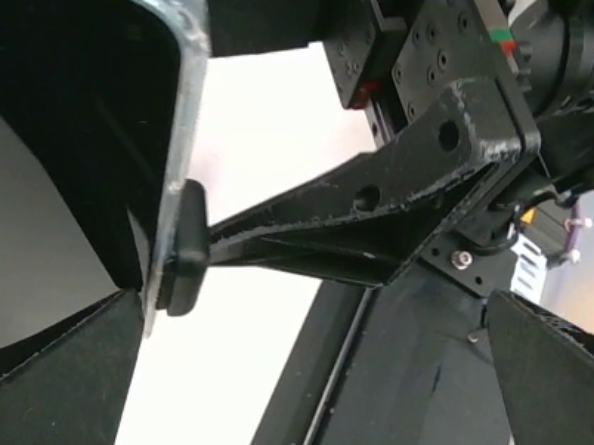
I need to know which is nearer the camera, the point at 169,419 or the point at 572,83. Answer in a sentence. The closer one is the point at 572,83.
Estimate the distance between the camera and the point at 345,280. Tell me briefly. 22.0 cm, roughly.
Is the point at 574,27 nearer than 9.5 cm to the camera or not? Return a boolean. False
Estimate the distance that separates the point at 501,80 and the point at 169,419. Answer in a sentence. They're about 24.5 cm apart.
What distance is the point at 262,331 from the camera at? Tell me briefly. Close to 34.3 cm.
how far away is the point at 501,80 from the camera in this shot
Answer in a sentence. It's roughly 14.7 cm from the lens.
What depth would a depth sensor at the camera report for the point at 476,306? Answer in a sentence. That's 40.6 cm.
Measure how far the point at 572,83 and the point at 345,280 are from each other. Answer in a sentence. I get 10.7 cm.
